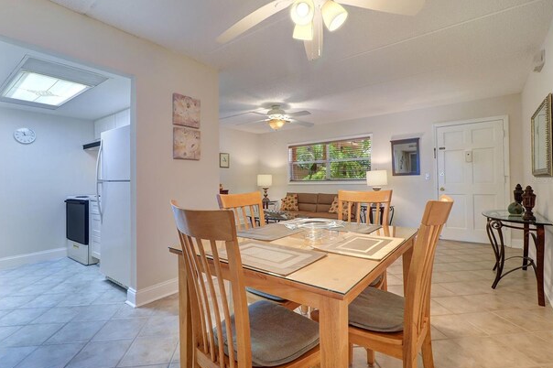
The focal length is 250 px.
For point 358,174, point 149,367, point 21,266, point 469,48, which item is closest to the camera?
point 149,367

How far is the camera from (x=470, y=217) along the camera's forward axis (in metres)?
4.29

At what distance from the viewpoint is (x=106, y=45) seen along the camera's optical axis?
6.61ft

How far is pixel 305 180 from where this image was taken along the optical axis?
20.1 ft

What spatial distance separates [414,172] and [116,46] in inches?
187

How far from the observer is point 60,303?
2257 millimetres

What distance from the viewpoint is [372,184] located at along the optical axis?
4.48m

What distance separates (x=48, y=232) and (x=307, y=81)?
4.30m

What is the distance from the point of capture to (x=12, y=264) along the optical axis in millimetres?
3306

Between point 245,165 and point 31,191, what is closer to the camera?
point 31,191

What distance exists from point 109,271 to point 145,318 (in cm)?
96

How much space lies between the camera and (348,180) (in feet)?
18.0

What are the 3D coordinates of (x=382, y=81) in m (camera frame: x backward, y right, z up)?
(-3.33, 1.37, 1.34)

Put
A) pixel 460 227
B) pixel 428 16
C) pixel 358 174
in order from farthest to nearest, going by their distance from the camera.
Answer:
pixel 358 174
pixel 460 227
pixel 428 16

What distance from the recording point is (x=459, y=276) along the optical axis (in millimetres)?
2874

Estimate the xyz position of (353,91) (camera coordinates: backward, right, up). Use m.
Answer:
(-3.69, 1.11, 1.34)

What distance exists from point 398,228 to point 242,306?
1.25 meters

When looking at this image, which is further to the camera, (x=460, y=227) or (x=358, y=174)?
(x=358, y=174)

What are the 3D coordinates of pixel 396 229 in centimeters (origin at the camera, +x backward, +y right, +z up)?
(-164, 76, -29)

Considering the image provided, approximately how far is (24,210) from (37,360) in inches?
117

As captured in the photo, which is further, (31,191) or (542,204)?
(31,191)

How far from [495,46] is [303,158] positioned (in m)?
4.03

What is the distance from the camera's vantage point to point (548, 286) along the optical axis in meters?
2.36
